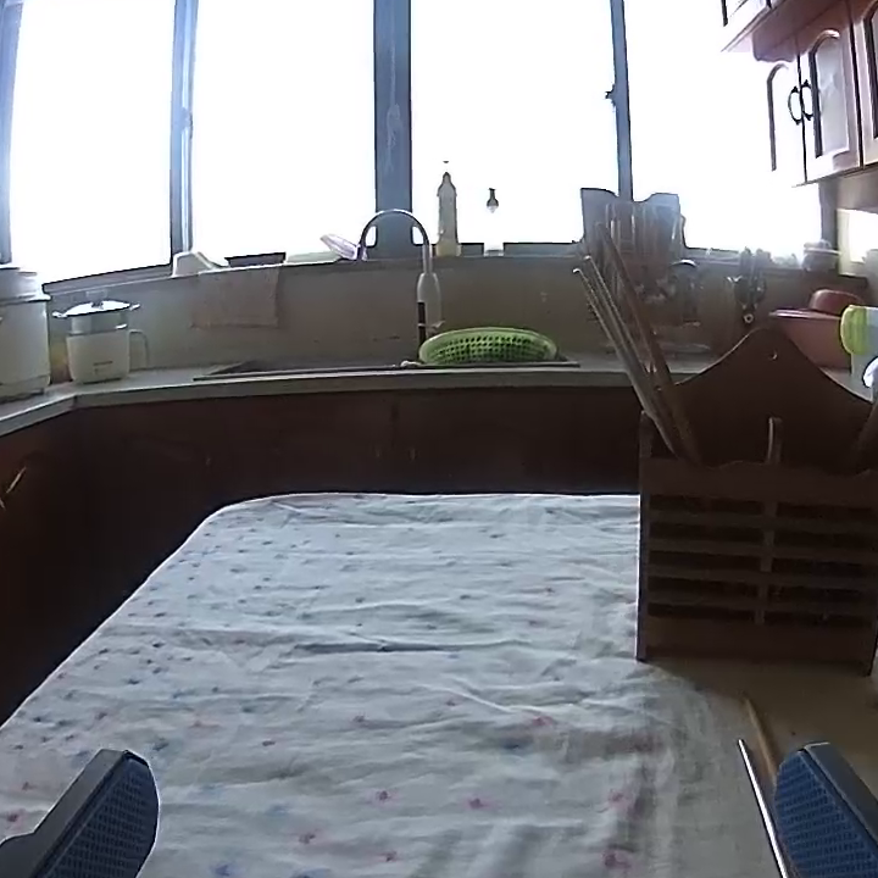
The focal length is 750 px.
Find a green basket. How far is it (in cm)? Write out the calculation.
Location: (465, 348)
Edges: (419, 348), (553, 343)
Apparent size = sqrt((553 - 419)^2 + (348 - 343)^2) = 134 px
Actual size ≈ 28.4 cm
Distance from the camera = focal length * actual size / apparent size = 750 * 28.4 / 134 = 159.0 cm
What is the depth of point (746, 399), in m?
0.410
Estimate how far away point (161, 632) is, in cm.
44.4
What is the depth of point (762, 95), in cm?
171.4
